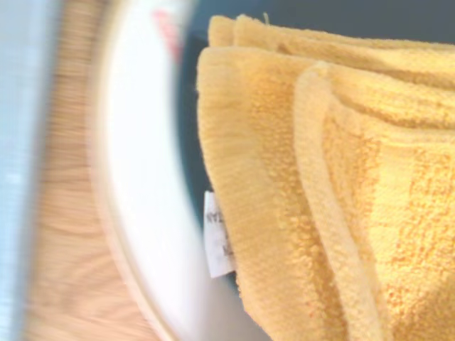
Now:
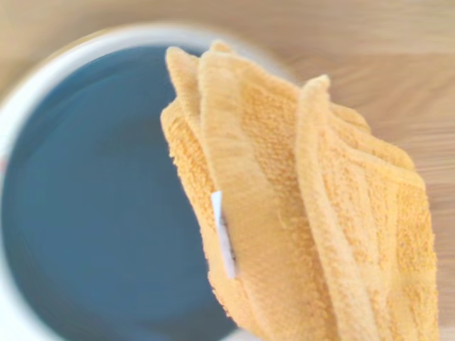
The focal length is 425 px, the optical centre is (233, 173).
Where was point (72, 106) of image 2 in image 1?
out of view
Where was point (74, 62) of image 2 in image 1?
out of view
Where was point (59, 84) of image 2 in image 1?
out of view
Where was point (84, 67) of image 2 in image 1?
out of view
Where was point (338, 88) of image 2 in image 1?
out of view
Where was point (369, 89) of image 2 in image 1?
out of view
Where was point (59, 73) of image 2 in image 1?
out of view
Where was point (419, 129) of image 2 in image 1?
out of view
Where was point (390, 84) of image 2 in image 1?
out of view
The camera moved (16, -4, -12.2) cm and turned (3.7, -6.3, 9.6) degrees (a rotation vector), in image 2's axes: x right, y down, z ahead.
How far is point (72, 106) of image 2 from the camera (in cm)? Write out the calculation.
Match in image 1: out of view, so can't triangulate
Depth ≈ 31.6 cm
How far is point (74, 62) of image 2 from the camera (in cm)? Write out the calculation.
Match in image 1: out of view, so can't triangulate
Depth ≈ 31.4 cm
